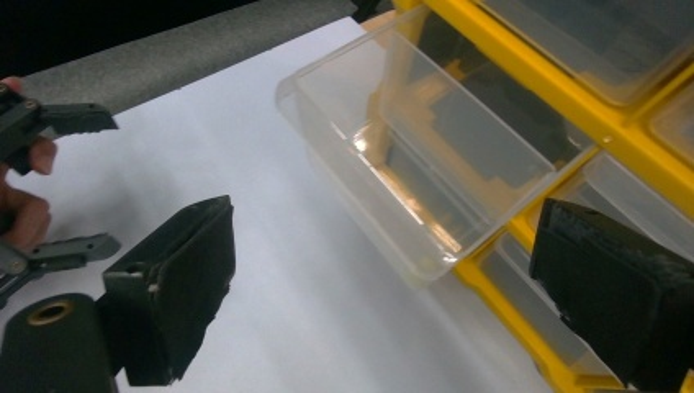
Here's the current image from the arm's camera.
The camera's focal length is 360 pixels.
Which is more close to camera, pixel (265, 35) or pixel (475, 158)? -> pixel (475, 158)
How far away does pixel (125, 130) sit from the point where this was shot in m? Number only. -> 0.394
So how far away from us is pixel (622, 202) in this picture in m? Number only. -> 0.157
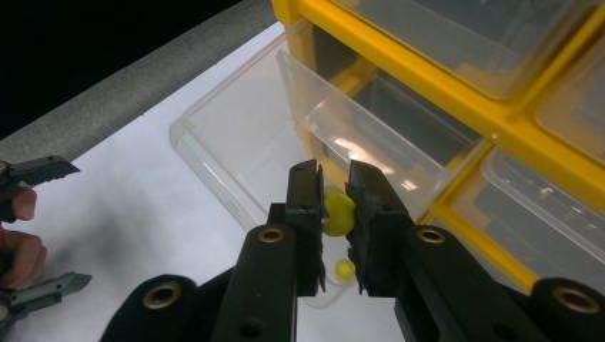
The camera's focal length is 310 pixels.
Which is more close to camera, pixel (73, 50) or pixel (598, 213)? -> pixel (598, 213)
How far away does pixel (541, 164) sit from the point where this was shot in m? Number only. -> 0.116
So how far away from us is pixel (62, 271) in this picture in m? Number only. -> 0.341
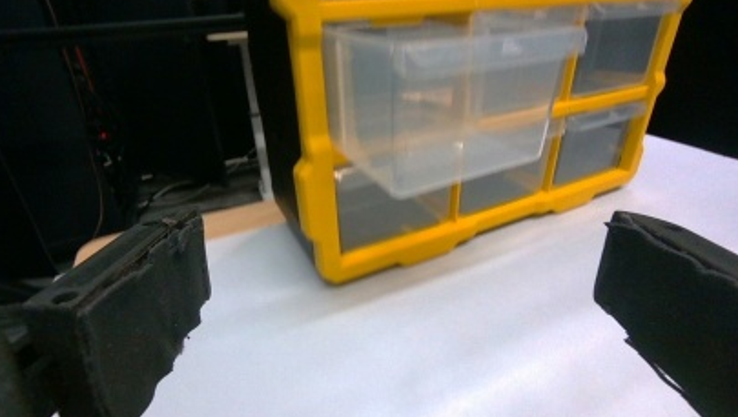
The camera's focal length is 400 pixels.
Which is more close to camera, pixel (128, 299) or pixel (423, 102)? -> pixel (128, 299)
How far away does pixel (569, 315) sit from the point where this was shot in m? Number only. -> 0.299
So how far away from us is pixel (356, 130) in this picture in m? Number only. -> 0.239
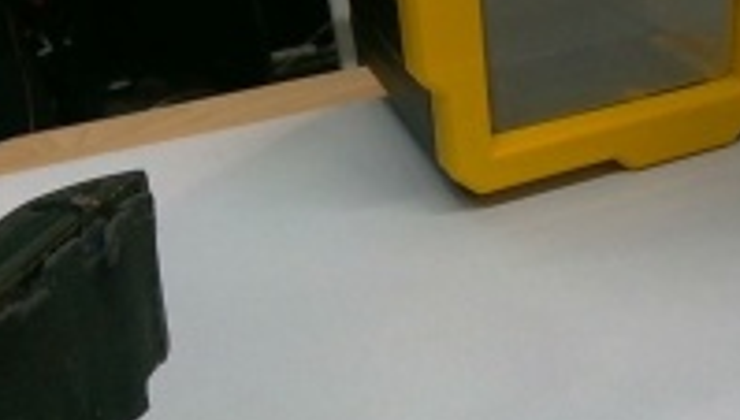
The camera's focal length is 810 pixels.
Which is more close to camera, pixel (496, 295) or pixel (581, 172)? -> pixel (496, 295)
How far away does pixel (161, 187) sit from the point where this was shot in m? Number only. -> 0.371
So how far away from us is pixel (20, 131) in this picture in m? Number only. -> 1.379
